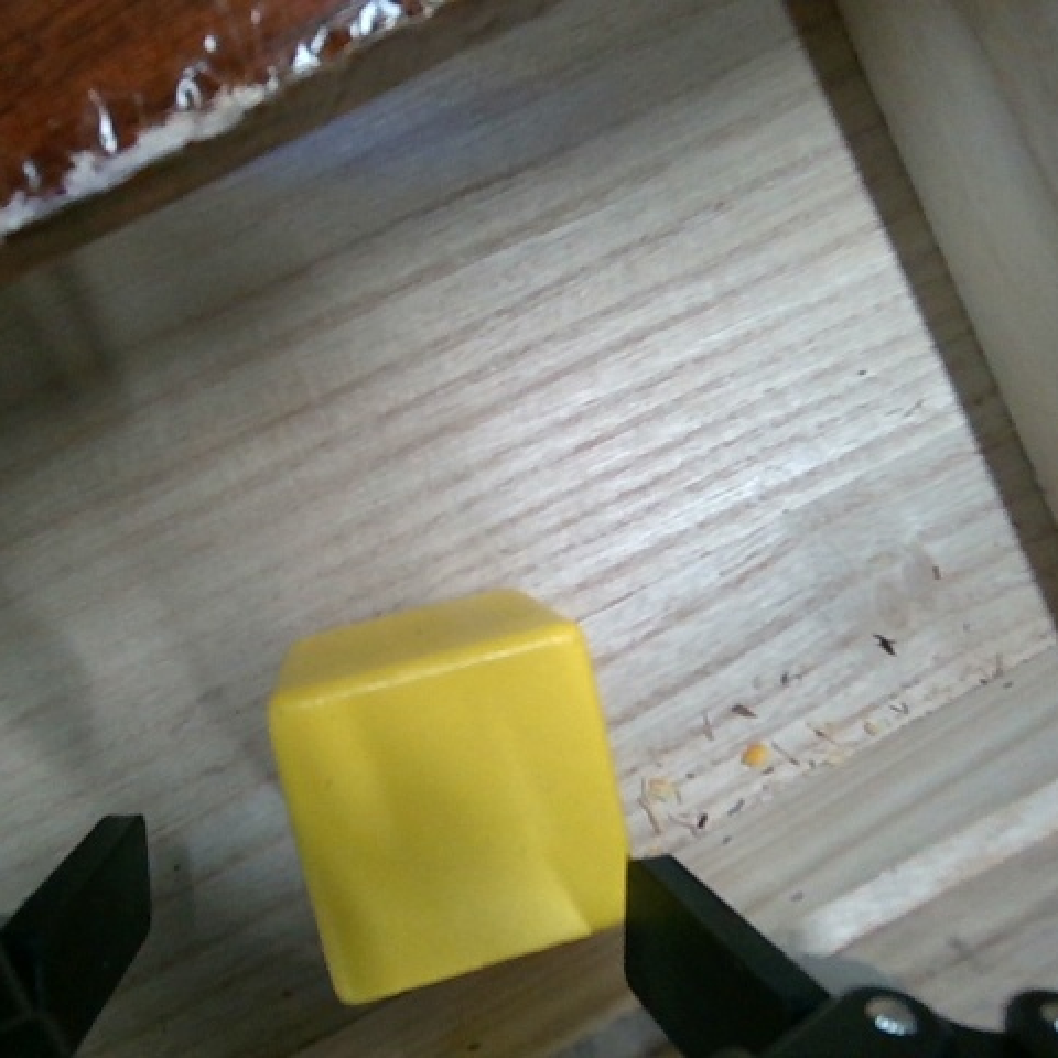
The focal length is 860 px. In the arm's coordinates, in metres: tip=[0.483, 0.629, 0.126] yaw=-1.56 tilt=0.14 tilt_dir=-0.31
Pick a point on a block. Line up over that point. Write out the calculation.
Block: at (439, 803)
Spot straight below the gripper: (405, 842)
Gap right in the picture ~ 0.005 m
Gap up in the picture ~ 0.018 m
Picture right, in the arm's axes = (cos(yaw), sin(yaw)) = (cos(-1.56), sin(-1.56)) = (0.011, -1.000)
Picture up, in the arm's axes = (-sin(yaw), cos(yaw)) = (1.000, 0.011)
Move = gap right * picture right + gap up * picture up = 0.005 * (0.011, -1.000) + 0.018 * (1.000, 0.011) = (0.018, -0.005) m
New position = tip + move = (0.483, 0.629) + (0.018, -0.005) = (0.501, 0.624) m
Distance to move = sqrt(0.018**2 + (-0.005)**2) = 0.019 m
Lined up before the move (within 0.02 m)? 0.019 < 0.02, so yes
